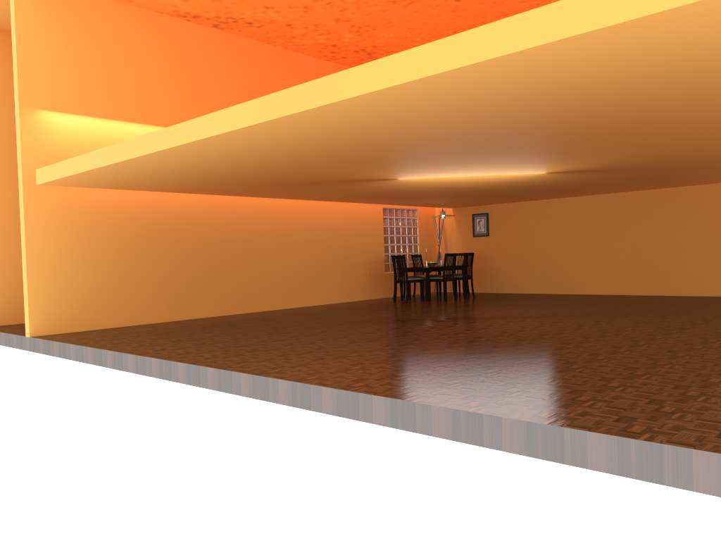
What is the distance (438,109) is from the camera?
3977 mm

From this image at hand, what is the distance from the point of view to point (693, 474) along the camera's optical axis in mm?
2438

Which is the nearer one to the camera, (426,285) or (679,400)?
(679,400)

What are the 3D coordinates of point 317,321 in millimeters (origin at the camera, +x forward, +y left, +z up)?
(7857, 545, -642)

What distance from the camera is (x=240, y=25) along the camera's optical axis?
903 cm

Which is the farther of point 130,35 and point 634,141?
point 130,35

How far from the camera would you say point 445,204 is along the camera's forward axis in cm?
1168

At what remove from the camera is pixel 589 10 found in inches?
104

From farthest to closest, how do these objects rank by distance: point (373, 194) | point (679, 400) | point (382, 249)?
1. point (382, 249)
2. point (373, 194)
3. point (679, 400)

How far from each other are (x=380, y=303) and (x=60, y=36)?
5929 mm

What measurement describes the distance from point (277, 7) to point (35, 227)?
4199 mm

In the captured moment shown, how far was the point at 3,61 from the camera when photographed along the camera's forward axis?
29.2 feet

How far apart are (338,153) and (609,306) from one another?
4971 mm

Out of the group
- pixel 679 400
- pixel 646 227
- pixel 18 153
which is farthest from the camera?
pixel 646 227

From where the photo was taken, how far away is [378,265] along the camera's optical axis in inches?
461

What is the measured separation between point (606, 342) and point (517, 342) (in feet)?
2.40

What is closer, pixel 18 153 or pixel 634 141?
pixel 634 141

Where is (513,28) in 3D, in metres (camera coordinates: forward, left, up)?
(2.89, -0.71, 1.12)

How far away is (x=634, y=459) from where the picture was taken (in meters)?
2.59

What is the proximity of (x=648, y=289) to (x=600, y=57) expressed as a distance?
26.6 ft

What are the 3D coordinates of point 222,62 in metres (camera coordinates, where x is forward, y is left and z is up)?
(9.21, 2.03, 3.07)

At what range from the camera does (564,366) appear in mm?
4244

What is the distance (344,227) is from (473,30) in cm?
807
